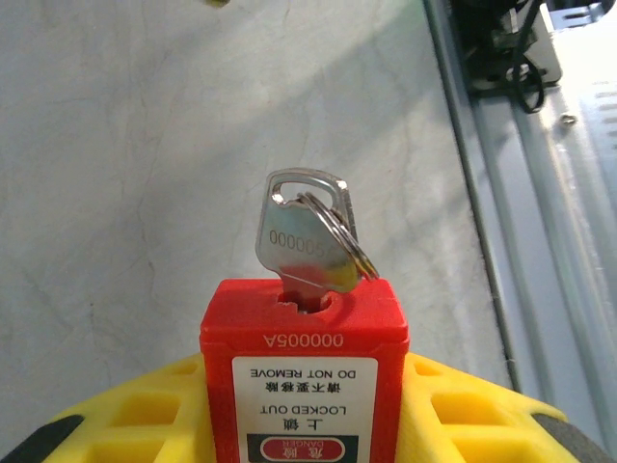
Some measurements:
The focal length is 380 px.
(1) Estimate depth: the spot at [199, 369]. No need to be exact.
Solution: Approx. 8 centimeters
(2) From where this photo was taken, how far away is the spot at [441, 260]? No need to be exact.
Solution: Approx. 26 centimeters
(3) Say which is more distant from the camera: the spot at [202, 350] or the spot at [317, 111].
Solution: The spot at [317, 111]
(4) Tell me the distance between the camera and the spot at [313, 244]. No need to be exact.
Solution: Approx. 7 centimeters
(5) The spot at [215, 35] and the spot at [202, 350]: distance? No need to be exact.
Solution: Approx. 33 centimeters
